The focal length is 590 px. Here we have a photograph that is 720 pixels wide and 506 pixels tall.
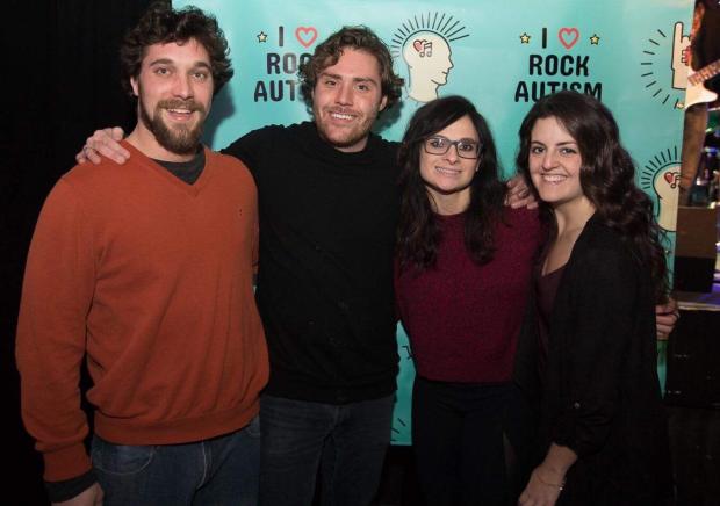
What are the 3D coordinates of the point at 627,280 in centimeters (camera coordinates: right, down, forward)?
(68, 7, 150)

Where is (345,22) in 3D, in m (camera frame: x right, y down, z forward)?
(-0.06, -0.92, 2.34)

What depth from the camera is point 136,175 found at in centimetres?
151

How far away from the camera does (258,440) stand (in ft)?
5.87

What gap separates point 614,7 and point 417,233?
1.28 m

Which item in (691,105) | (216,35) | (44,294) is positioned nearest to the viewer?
(44,294)

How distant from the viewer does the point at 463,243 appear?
195 cm

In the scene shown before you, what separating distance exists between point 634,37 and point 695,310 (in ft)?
3.99

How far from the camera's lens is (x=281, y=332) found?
1882 mm

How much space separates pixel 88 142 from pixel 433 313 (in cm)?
116

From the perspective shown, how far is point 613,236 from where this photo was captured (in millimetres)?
1571

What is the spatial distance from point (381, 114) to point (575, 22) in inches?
33.7

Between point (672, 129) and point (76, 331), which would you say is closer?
point (76, 331)

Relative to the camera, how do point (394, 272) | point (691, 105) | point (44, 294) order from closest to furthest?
point (44, 294) → point (394, 272) → point (691, 105)

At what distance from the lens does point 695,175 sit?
2914mm

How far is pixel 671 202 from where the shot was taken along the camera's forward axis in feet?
8.02

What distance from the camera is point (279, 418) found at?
1.89 metres

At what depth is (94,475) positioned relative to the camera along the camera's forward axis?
1498 mm

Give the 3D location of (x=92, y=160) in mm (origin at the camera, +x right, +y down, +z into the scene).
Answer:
(-684, -236, 1505)

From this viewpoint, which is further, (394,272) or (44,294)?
(394,272)

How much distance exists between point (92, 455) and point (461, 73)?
74.3 inches

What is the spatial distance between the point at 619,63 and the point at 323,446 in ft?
6.18

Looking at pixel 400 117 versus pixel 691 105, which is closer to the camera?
pixel 400 117
